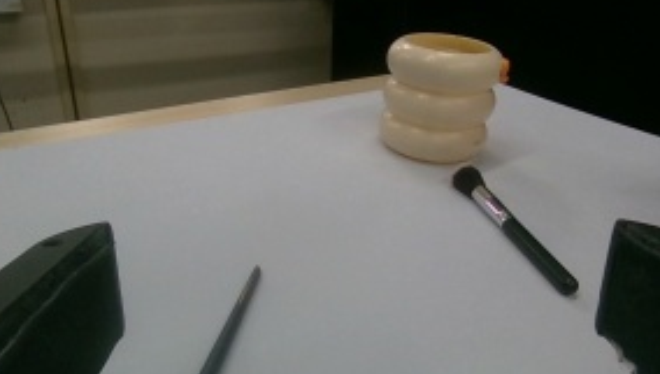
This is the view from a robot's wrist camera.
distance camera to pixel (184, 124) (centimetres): 50
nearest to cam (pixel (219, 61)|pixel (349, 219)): pixel (349, 219)
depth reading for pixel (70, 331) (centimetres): 7
